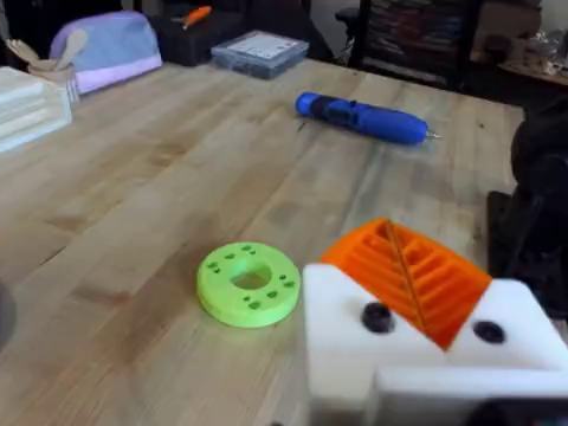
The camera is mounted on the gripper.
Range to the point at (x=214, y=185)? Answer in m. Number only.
0.522

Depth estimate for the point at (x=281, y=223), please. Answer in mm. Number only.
474

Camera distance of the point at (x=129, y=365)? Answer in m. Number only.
0.316

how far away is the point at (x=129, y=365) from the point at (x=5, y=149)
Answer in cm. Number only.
37.4

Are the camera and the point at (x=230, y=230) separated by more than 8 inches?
yes

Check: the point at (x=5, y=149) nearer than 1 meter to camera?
yes

